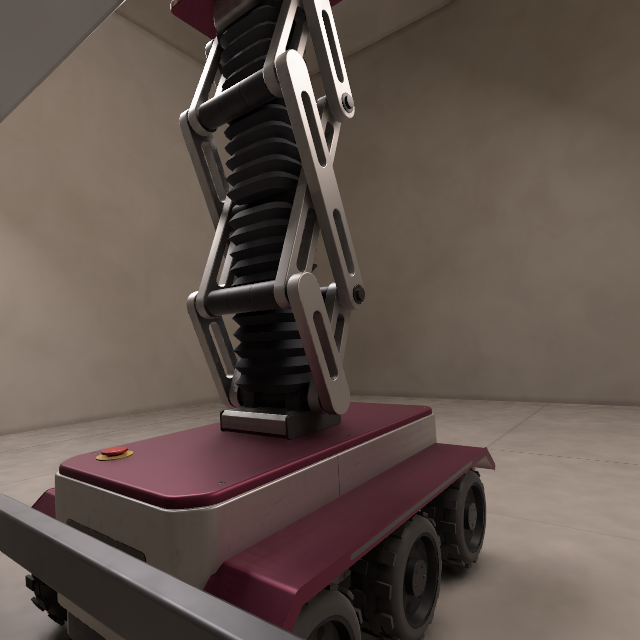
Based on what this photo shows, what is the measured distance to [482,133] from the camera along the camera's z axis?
115.11 inches

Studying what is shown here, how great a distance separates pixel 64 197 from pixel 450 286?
2.572 meters

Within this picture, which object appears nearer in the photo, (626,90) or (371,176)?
(626,90)

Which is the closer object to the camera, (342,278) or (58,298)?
(342,278)

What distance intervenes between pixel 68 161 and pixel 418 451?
9.439 feet

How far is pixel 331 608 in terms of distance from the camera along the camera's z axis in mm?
430

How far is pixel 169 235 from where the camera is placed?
3.257 m

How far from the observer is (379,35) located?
3.377 metres

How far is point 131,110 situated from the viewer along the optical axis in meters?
3.081

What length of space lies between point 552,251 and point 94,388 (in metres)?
2.975

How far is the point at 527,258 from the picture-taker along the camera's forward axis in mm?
2737

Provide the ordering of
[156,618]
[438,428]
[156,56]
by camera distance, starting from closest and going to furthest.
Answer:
[156,618] < [438,428] < [156,56]

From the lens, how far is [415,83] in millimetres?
3230

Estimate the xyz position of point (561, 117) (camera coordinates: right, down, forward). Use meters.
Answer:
(1.470, -1.233, 2.639)

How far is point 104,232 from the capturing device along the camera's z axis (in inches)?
112.74

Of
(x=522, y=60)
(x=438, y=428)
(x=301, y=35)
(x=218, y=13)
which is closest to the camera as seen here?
(x=301, y=35)

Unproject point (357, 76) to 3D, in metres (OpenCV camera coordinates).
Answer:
(0.307, -1.991, 3.544)

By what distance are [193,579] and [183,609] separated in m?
0.196

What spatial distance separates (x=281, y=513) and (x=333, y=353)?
0.806ft

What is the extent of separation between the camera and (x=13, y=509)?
0.426 metres

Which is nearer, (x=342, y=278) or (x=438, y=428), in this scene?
(x=342, y=278)

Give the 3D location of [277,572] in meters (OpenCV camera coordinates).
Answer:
(-0.040, 0.236, 0.406)

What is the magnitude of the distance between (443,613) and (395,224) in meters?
2.928
